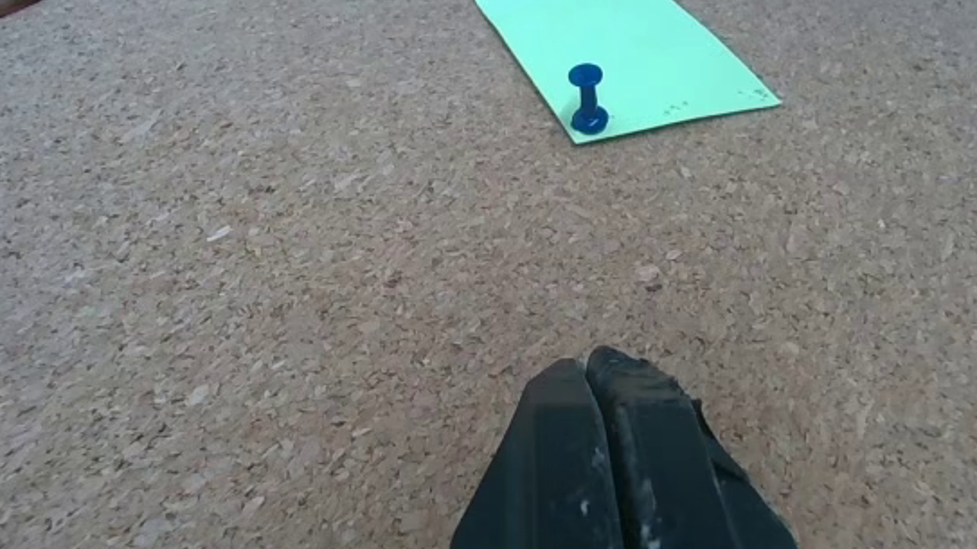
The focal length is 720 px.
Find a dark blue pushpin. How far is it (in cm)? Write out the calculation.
Location: (591, 119)
Edge pixels: (587, 63), (589, 133)
Apparent size = sqrt((589 - 587)^2 + (133 - 63)^2) = 70 px
Physical size ≈ 1.4 cm
Depth = focal length * physical size / apparent size = 720 * 1.4 / 70 = 14.4 cm
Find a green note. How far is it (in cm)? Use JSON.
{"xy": [670, 72], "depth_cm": 16.7}
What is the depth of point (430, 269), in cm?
12.4
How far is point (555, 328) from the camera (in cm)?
11.6
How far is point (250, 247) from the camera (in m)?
0.127
